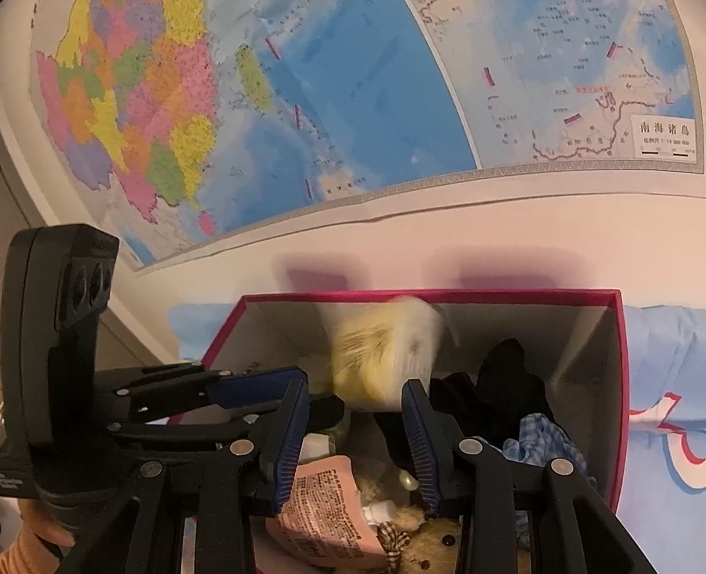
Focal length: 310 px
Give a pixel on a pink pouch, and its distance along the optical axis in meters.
(323, 514), 0.135 m
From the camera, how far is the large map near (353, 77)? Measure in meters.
0.140 m
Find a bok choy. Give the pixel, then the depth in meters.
This photo doesn't show any bok choy.
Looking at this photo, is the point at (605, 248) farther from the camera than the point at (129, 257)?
No
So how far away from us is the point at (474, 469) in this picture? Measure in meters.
0.066 m
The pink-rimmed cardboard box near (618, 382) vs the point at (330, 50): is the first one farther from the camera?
No
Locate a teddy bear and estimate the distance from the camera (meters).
(429, 560), 0.102 m
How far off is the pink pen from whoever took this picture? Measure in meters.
This image doesn't seem to have a pink pen in it.
